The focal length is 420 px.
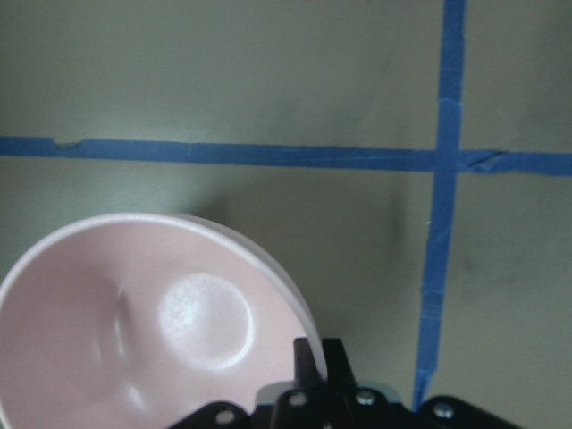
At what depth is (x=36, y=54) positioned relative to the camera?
20.4 cm

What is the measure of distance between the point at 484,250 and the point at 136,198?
17.0 centimetres

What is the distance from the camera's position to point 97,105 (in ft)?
0.669

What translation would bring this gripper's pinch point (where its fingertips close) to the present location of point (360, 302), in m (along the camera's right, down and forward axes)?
(0.024, -0.016, 0.042)

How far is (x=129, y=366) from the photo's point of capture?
201mm

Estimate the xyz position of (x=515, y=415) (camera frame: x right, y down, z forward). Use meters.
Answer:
(0.111, 0.097, 0.201)

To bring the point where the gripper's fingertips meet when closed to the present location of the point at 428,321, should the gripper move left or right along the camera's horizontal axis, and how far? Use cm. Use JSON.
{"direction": "right", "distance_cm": 5.6}

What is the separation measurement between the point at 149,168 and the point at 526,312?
19.3 centimetres

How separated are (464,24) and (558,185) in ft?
0.268

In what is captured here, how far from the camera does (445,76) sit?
0.181 metres

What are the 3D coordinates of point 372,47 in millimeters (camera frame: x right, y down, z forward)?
(38, -75, 184)

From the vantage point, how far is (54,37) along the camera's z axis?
0.202 m

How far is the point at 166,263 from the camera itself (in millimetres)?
192

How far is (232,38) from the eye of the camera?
0.626 feet

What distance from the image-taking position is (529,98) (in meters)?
0.178

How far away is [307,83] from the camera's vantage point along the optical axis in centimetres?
19.0

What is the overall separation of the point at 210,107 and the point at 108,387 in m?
0.141

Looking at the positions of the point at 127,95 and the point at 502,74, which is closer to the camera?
the point at 502,74

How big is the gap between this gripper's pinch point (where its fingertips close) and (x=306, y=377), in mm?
34

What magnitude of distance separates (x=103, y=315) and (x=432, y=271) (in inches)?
6.20

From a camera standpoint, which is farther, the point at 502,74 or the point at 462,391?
the point at 462,391

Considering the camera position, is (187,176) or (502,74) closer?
(502,74)

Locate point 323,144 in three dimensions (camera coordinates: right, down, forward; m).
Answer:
(0.017, -0.033, 0.193)

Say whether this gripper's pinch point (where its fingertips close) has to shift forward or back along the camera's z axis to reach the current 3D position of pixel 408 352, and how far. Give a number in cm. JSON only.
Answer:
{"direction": "forward", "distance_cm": 4.3}

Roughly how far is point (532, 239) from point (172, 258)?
16.4cm
